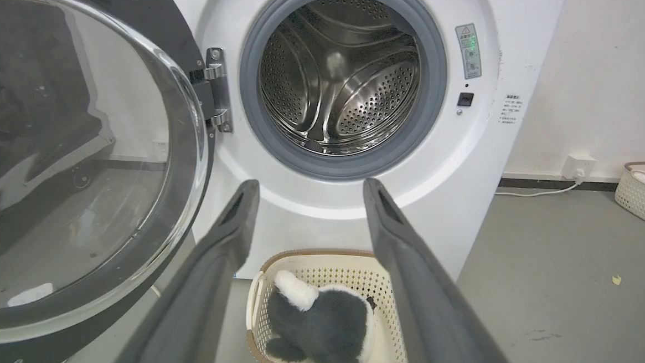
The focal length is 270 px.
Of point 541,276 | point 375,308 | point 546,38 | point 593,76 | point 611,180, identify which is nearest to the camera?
point 546,38

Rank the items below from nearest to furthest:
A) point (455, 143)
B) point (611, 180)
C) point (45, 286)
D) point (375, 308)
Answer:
point (45, 286), point (455, 143), point (375, 308), point (611, 180)

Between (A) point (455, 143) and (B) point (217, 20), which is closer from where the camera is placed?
(B) point (217, 20)

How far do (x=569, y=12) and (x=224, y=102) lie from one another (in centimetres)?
106.4

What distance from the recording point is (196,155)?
31.8 centimetres

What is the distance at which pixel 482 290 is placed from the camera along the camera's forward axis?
27.59 inches

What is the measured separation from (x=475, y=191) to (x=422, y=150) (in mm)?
129

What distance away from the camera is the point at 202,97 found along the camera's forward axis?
39.6 centimetres

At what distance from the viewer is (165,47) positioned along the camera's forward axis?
31.7 cm

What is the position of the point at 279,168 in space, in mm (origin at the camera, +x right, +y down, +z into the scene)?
(-84, -25, 523)

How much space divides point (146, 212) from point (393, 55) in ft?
2.299

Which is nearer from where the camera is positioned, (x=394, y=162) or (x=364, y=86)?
(x=394, y=162)

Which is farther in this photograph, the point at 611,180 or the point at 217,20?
the point at 611,180

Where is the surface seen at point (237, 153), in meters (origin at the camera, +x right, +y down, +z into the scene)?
(-0.160, -0.053, 0.508)

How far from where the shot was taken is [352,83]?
78.7cm

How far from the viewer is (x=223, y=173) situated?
511 millimetres

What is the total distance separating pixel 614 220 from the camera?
0.951 m

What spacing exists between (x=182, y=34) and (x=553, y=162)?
132.2 cm

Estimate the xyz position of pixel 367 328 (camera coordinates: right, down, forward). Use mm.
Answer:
(79, 261, 489)

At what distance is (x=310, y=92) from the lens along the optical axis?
804 millimetres

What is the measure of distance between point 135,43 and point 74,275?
25.8 centimetres

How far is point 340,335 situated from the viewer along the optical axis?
47.6cm

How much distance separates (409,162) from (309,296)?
12.34 inches
